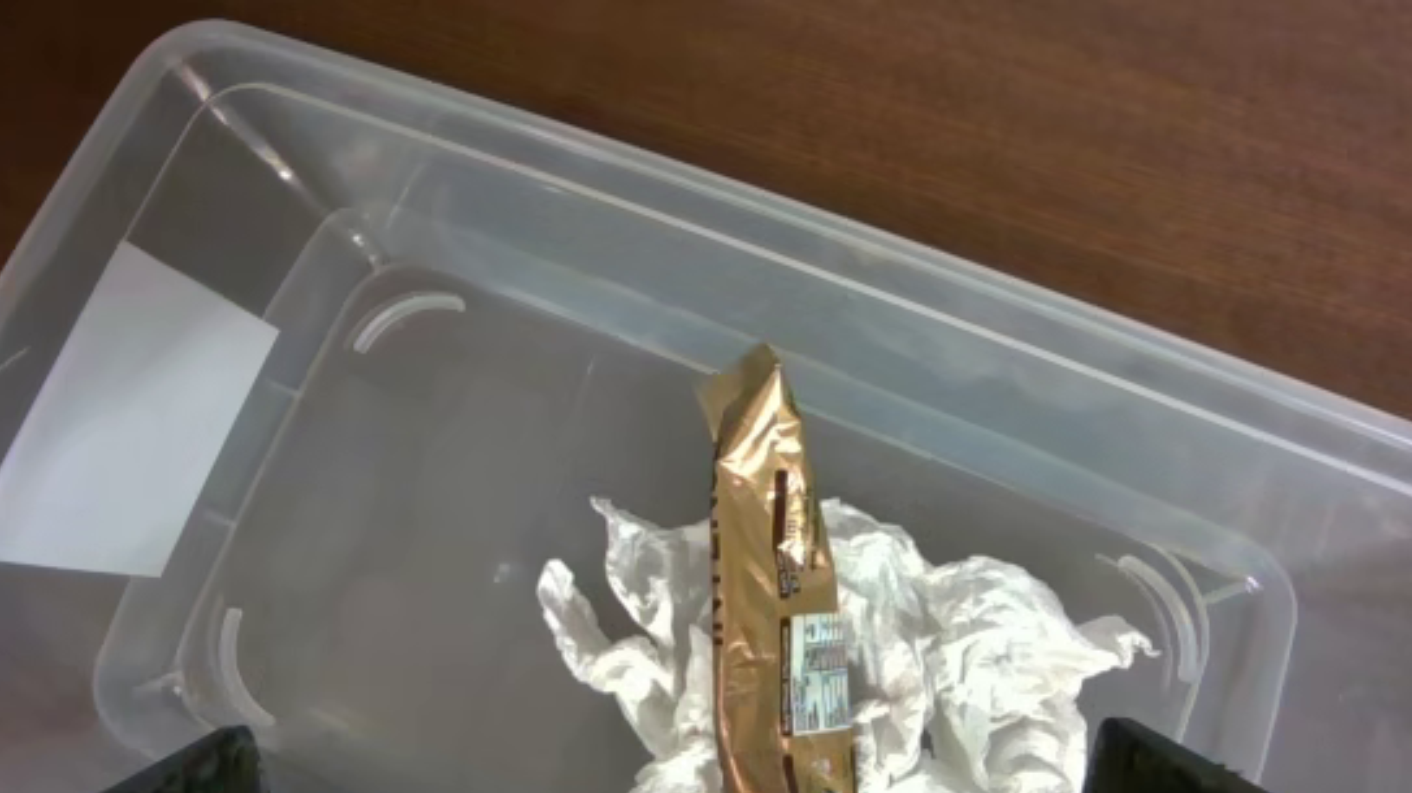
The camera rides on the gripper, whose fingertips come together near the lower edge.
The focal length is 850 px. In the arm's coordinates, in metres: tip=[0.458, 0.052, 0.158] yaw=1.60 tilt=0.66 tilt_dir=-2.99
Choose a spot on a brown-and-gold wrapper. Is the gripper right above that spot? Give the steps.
Brown-and-gold wrapper: at (776, 627)
Going straight down, the gripper lands at: (720, 701)
Gap right in the image ≈ 0.015 m
Gap up in the image ≈ 0.018 m
Image right, in the arm's axes = (cos(yaw), sin(yaw)) = (cos(1.60), sin(1.60)) = (-0.029, 1.000)
Image up, in the arm's axes = (-sin(yaw), cos(yaw)) = (-1.000, -0.029)
Move = gap right * image right + gap up * image up = 0.015 * (-0.029, 1.000) + 0.018 * (-1.000, -0.029) = (-0.018, 0.014) m
Target = tip + move = (0.458, 0.052) + (-0.018, 0.014) = (0.440, 0.066) m
Length of the move = sqrt((-0.018)^2 + 0.014^2) = 0.023 m
Lined up (within 0.02 m)? 0.023 >= 0.02, so no
